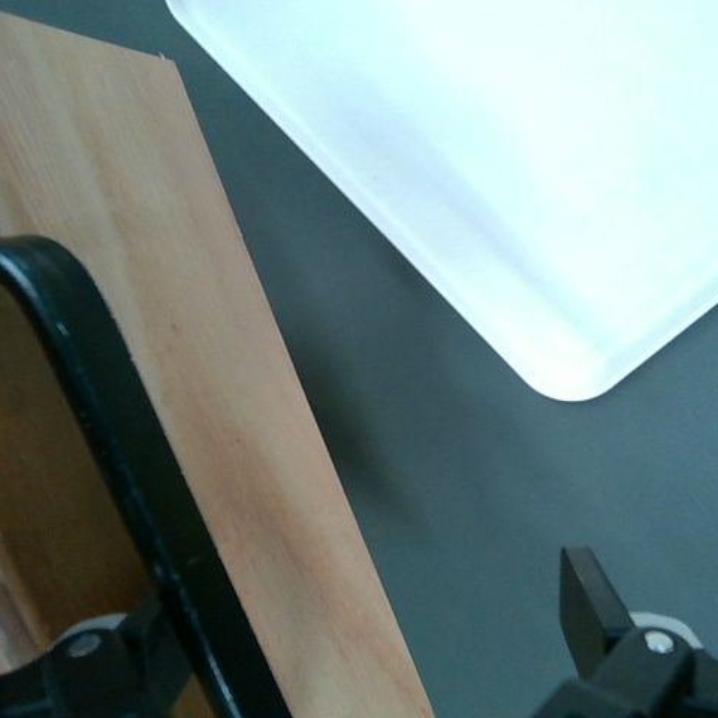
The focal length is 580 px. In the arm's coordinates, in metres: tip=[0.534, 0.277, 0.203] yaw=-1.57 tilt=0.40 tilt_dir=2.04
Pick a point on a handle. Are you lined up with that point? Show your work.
Handle: at (102, 436)
Going straight down, the gripper lands at: (533, 344)
Error right in the image: about -0.032 m
Error up in the image: about 0.053 m, ignoring height (the point only appears below the landing spot because of the viewpoint)
Image right, in the arm's axes = (cos(yaw), sin(yaw)) = (cos(-1.57), sin(-1.57)) = (0.001, -1.000)
Image up, in the arm's axes = (-sin(yaw), cos(yaw)) = (1.000, 0.001)
Move = error right * image right + error up * image up = -0.032 * (0.001, -1.000) + 0.053 * (1.000, 0.001) = (0.053, 0.032) m
New position = tip + move = (0.534, 0.277) + (0.053, 0.032) = (0.587, 0.309) m
Length of the move = sqrt(0.053^2 + 0.032^2) = 0.062 m
Lined up (within 0.02 m)? 0.062 >= 0.02, so no
